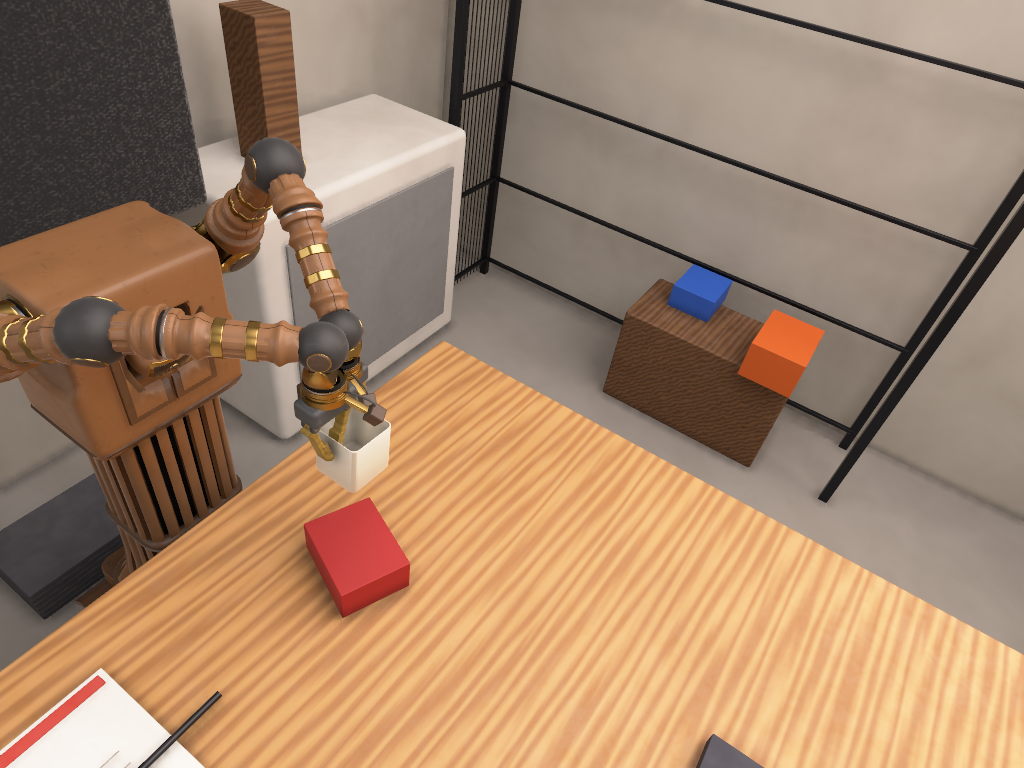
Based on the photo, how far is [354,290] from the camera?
2.433m

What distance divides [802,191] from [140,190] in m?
2.257

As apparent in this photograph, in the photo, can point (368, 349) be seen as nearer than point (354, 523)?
No

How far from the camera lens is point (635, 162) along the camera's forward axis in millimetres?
2882

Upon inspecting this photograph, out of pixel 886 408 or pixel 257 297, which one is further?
pixel 886 408

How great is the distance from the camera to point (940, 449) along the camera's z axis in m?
2.781

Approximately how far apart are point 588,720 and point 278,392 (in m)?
1.637

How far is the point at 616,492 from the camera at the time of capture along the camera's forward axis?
1.566 metres

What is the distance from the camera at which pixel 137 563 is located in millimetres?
1661

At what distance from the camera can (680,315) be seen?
2.726 m

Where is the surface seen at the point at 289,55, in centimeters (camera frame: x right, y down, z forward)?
(-66.5, -98.2, 199.2)

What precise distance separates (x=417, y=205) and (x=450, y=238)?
1.155ft

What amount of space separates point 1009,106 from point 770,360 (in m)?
1.056

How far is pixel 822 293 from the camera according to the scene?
2.722m

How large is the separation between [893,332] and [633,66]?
1484 mm

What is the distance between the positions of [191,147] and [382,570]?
1.296 meters

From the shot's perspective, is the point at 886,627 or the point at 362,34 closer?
the point at 886,627

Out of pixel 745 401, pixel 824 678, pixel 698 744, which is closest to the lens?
pixel 698 744

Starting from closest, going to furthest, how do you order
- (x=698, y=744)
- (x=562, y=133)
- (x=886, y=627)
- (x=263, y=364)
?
(x=698, y=744) → (x=886, y=627) → (x=263, y=364) → (x=562, y=133)

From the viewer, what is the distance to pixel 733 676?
126.7 cm

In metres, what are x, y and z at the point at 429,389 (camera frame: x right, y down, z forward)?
(-0.216, 0.014, 1.744)

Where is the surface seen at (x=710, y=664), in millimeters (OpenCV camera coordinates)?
(381, 538, 1279)

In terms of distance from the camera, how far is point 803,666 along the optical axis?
1.301 m
